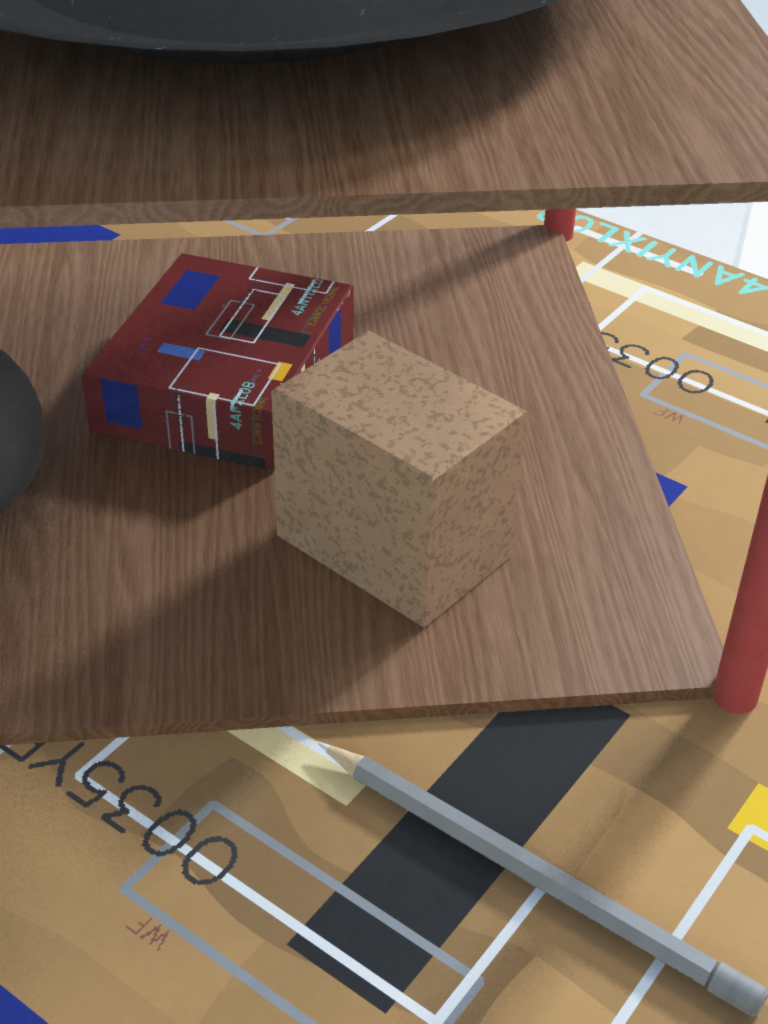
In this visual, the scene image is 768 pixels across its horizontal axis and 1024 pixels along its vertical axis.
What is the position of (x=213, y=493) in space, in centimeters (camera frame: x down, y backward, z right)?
(-0.6, -50.0, -6.0)

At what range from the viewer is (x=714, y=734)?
1.405 feet

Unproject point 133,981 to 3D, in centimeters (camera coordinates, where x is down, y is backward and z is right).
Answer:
(11.9, -36.3, -6.4)

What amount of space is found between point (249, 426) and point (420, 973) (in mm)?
207

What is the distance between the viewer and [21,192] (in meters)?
0.312

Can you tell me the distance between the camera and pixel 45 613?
45.4 centimetres

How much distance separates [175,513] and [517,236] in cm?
23.2

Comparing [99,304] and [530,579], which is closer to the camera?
[530,579]

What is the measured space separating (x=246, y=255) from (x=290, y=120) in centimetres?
28.3

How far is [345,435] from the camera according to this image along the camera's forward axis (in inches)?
16.89

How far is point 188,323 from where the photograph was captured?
0.533 metres

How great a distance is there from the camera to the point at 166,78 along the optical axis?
1.172 ft

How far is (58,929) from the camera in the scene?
1.227ft

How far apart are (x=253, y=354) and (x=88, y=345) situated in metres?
0.086

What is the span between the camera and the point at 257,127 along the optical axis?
338 mm

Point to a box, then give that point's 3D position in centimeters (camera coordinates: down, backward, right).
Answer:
[397, 474], at (-1.1, -42.1, 0.4)

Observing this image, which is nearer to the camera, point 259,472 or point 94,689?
point 94,689

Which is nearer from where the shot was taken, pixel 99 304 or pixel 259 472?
pixel 259 472
